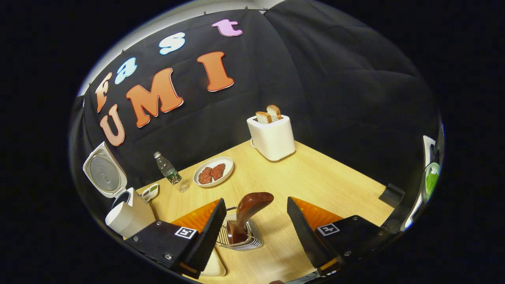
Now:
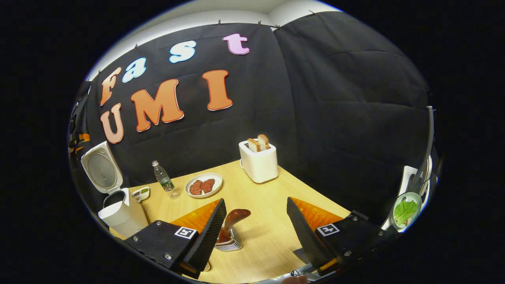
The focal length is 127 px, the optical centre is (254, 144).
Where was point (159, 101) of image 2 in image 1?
[155, 92]
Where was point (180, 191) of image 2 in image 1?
[188, 182]
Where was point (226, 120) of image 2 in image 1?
[230, 100]
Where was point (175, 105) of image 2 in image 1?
[172, 93]
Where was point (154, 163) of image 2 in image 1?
[156, 154]
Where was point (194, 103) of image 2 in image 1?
[192, 88]
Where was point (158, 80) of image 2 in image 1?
[151, 73]
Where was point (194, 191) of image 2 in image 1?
[203, 180]
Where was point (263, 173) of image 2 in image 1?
[279, 149]
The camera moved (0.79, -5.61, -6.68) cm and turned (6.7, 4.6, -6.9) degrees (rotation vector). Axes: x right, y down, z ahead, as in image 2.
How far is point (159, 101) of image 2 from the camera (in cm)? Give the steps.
Match in image 1: (155, 92)
Lens distortion: too large to triangulate
Depth by eye ~ 58.0 cm
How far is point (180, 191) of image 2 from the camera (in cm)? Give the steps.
Match in image 1: (188, 182)
Lens distortion: too large to triangulate
Depth by eye ~ 54.0 cm
